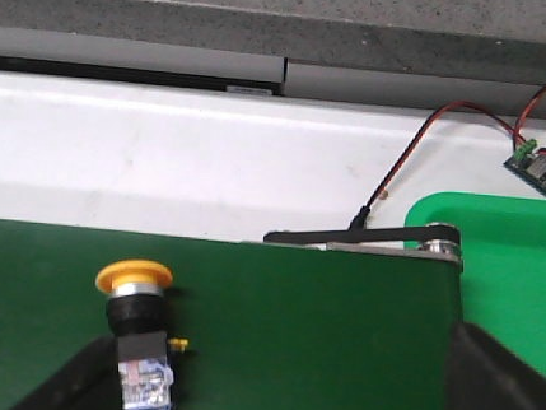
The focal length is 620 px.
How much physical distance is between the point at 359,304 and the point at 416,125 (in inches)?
8.34

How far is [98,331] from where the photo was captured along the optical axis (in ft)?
1.08

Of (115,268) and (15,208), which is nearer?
(115,268)

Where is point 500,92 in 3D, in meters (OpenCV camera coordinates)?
(0.178, -0.088, 0.486)

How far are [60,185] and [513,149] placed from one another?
34.3 centimetres

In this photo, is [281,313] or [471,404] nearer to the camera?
[471,404]

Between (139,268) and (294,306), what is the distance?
0.09 m

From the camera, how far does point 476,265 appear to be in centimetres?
42.3

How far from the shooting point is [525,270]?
0.42m

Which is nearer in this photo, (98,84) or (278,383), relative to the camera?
(278,383)

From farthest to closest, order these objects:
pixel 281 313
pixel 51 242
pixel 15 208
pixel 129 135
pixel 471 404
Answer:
pixel 129 135, pixel 15 208, pixel 51 242, pixel 281 313, pixel 471 404

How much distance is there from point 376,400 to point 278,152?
8.90 inches

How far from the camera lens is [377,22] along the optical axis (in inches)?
17.07

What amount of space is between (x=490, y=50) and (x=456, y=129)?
79 mm

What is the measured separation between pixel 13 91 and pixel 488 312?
0.40m

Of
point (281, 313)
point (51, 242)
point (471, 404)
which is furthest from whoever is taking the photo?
point (51, 242)

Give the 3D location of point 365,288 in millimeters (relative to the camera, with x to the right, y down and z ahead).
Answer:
(51, 46, 344)

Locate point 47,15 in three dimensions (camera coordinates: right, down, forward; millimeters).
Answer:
(-166, -139, 467)

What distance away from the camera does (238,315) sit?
335 millimetres

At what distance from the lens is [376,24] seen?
0.43 meters

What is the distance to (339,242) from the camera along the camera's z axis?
371 millimetres

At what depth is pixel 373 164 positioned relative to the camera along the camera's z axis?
47.5cm

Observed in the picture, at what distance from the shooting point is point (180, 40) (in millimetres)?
466
